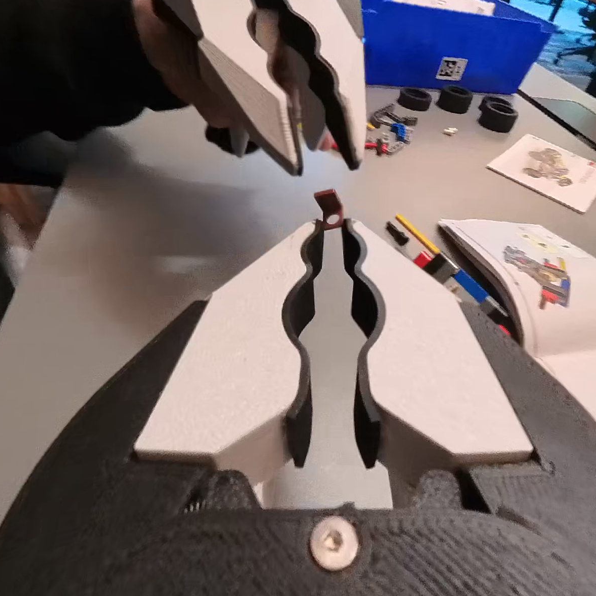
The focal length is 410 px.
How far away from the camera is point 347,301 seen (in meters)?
0.25

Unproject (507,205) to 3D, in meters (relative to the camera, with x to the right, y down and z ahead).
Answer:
(0.198, -0.087, 0.354)

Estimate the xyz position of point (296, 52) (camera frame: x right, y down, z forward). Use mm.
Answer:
(1, -115, 179)

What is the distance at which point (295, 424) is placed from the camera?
0.07 meters

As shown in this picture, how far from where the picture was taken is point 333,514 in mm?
55

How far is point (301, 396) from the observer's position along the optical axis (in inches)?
2.93

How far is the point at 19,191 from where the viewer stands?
2.802 ft

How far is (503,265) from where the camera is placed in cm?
25.8

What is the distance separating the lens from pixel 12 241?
1.015 ft

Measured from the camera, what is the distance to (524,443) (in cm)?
6.4

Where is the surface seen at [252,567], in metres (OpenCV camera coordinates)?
(-0.005, 0.031, 0.051)

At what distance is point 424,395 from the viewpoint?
0.07 meters
